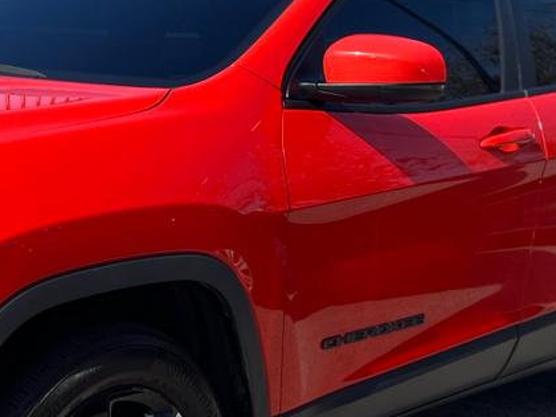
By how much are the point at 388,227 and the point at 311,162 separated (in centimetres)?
34

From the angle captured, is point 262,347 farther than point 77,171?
Yes

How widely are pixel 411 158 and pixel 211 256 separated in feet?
2.74

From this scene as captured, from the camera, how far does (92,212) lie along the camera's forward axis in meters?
2.42

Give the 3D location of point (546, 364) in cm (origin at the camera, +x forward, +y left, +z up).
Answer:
(419, -88, -52)

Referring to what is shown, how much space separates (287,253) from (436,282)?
688mm

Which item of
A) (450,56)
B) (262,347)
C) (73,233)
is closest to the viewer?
(73,233)

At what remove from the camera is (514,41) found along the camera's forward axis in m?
3.98

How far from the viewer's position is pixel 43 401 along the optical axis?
237cm

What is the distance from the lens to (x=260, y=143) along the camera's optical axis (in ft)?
9.45

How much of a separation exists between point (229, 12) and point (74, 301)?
1.11m

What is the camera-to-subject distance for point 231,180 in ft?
9.06

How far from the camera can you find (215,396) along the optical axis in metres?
2.86

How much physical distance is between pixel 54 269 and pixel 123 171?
0.95ft

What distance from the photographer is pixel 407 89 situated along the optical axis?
301 centimetres

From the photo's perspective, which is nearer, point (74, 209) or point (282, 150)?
point (74, 209)

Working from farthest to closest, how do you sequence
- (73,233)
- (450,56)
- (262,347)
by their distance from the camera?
(450,56), (262,347), (73,233)

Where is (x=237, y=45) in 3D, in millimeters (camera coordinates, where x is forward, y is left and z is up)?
(3078, 104, 414)

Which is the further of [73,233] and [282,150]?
[282,150]

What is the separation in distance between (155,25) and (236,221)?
80cm

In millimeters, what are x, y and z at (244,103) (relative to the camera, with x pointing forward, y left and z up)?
(2891, 82, 250)

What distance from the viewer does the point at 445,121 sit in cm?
352

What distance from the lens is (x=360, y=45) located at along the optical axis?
9.92 ft
